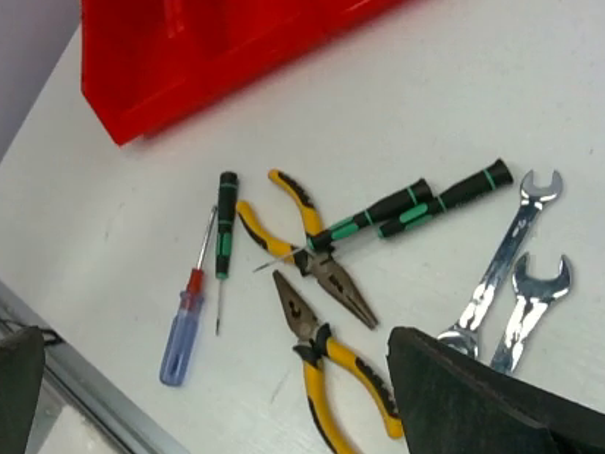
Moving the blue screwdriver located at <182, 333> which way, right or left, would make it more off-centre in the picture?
left

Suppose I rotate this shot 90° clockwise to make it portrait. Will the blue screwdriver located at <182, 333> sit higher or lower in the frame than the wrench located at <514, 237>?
higher

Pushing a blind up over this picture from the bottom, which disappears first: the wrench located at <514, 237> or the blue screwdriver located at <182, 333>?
the blue screwdriver

